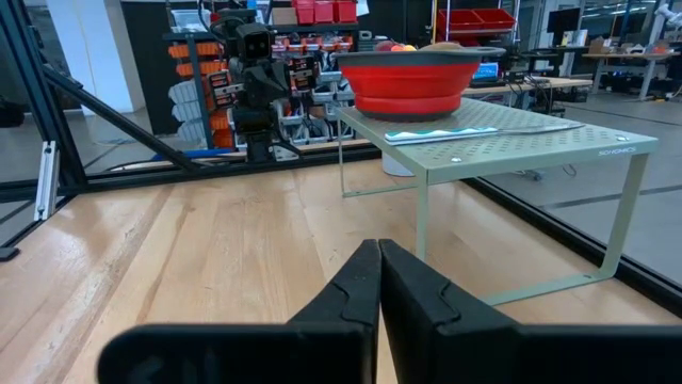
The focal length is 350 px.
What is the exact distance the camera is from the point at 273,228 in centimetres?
51.2

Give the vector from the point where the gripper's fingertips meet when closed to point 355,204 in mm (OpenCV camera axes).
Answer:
(11, 0, 469)

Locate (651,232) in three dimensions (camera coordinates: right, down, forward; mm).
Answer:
(1880, 235, 2061)

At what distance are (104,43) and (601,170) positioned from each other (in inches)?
208.42

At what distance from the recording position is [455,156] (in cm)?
29.3

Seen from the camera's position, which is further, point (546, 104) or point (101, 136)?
point (101, 136)

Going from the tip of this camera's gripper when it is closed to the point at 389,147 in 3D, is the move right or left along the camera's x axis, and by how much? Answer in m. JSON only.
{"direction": "right", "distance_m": 0.036}

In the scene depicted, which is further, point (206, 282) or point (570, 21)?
point (570, 21)

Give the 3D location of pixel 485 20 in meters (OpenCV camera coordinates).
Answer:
(1.992, -2.405, 4.741)

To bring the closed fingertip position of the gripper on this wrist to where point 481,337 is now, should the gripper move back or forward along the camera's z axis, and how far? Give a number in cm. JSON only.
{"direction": "back", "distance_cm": 6.8}

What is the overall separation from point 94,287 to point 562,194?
9.682 feet

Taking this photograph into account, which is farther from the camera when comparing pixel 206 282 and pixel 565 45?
pixel 565 45

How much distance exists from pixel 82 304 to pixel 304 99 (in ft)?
6.924

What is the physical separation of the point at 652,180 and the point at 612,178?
0.915 feet

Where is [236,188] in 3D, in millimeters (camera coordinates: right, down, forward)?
(-209, -10, 671)

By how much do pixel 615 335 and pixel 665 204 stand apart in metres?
3.245

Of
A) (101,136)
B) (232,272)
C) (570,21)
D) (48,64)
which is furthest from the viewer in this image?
(570,21)

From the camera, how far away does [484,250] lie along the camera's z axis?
0.433 meters

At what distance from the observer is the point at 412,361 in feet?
0.228

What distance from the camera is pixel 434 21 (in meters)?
4.355

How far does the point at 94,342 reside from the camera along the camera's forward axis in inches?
12.58

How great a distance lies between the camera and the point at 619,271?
0.365 meters

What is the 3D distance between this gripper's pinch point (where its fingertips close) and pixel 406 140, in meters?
0.248

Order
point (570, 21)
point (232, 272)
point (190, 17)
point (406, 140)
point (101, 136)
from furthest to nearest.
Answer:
1. point (570, 21)
2. point (101, 136)
3. point (190, 17)
4. point (232, 272)
5. point (406, 140)

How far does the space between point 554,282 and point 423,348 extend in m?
0.378

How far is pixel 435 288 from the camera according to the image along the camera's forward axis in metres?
0.070

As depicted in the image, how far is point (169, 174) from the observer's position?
2.317 feet
